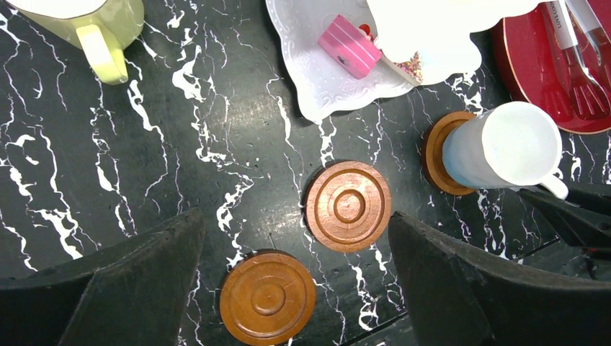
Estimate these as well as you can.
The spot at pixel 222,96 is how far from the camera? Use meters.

about 0.336 meters

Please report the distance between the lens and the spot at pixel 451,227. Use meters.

about 0.423 meters

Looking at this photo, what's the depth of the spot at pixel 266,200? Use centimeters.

about 35.7 centimeters

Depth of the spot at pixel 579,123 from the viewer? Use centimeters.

about 45.4 centimeters

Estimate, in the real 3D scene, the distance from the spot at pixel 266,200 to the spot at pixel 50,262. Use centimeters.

about 22.4 centimeters

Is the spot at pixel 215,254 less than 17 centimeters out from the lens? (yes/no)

no

